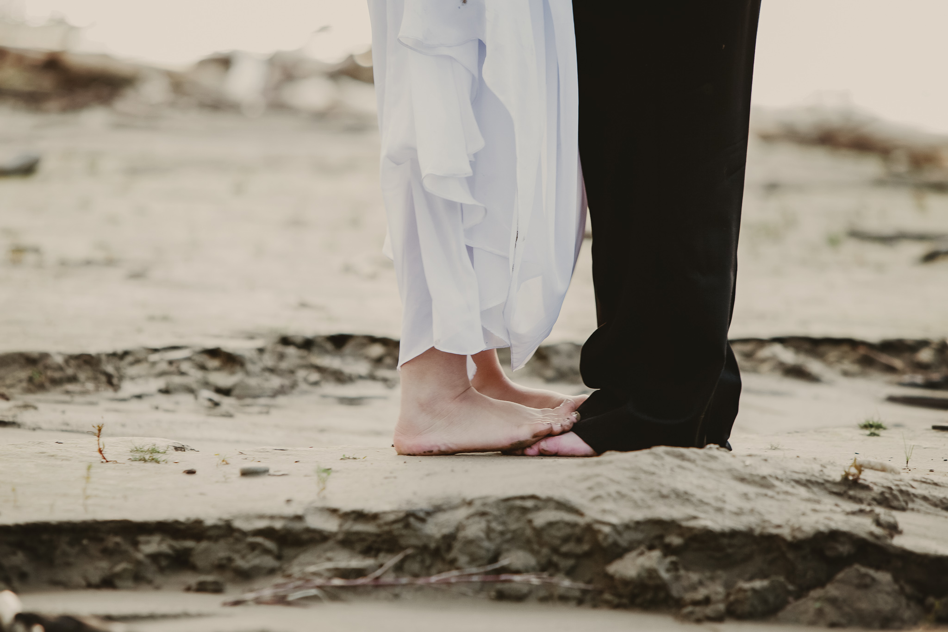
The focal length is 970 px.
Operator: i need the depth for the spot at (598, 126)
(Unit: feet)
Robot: 5.2
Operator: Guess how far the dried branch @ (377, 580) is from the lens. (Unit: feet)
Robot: 3.8
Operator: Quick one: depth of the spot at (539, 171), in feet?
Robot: 5.2
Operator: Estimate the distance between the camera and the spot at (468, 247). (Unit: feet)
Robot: 5.2
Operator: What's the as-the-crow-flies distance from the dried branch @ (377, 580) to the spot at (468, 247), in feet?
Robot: 2.0
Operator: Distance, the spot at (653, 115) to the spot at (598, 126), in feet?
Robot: 0.3
